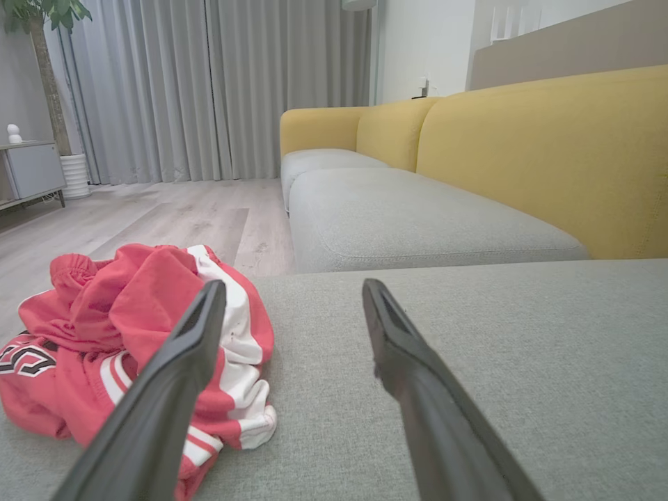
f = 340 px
Ranking the surface at (50, 222) and the curtains at (210, 83) by depth, the farther comes out as the curtains at (210, 83).
As the crow flies, the curtains at (210, 83) to the surface at (335, 191) is 9.9ft.
From the viewpoint of this photo, the surface at (341, 435) is 0.7ft away.
The z-distance from the camera to the surface at (335, 191) is 3.6ft.
The distance from the camera to the surface at (259, 216) is 7.3ft.
The range from the camera to the surface at (92, 186) is 11.0ft.
The surface at (403, 47) sits 8.8ft from the camera.
